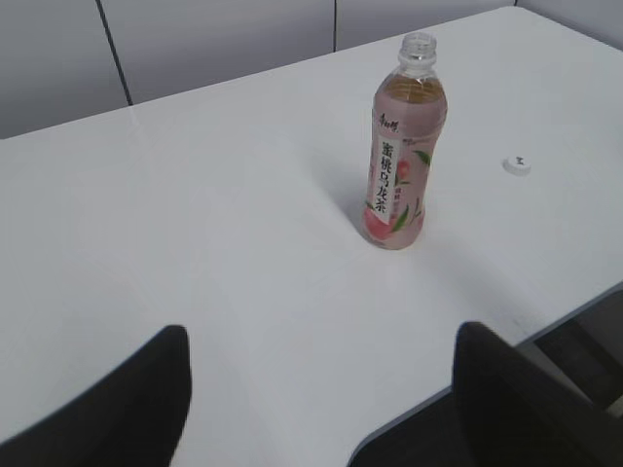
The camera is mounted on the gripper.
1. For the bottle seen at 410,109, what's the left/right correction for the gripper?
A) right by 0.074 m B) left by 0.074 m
A)
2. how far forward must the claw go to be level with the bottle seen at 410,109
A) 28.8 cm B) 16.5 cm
A)
